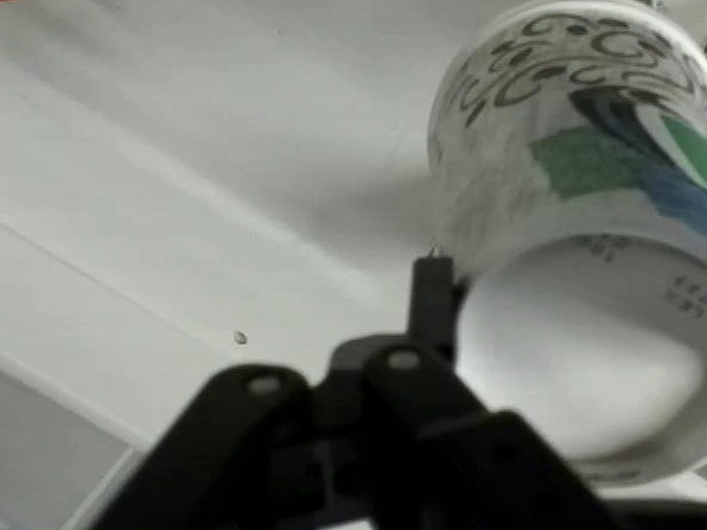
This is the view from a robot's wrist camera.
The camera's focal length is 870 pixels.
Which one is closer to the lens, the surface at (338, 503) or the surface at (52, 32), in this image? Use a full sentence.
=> When the surface at (338, 503) and the surface at (52, 32) are compared by distance to the camera, the closer is the surface at (338, 503).
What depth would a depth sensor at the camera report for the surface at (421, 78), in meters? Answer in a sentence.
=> The distance from the camera to the surface at (421, 78) comes out to 0.538 m.
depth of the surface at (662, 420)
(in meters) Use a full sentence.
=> The picture puts the surface at (662, 420) at a depth of 0.171 m.
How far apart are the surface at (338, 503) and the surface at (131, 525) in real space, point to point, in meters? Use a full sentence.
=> The 3D distance between the surface at (338, 503) and the surface at (131, 525) comes to 0.034 m.
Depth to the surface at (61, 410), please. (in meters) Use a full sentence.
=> Relative to the camera, the surface at (61, 410) sits at a depth of 0.692 m.
